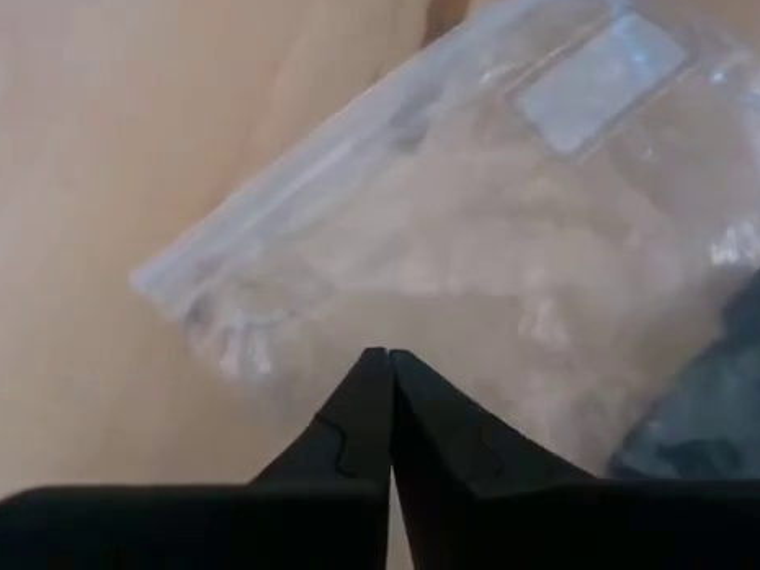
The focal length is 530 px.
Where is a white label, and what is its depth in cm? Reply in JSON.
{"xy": [605, 77], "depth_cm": 14.9}
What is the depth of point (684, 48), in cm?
15.3
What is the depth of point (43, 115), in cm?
13.7
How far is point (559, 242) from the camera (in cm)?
13.7
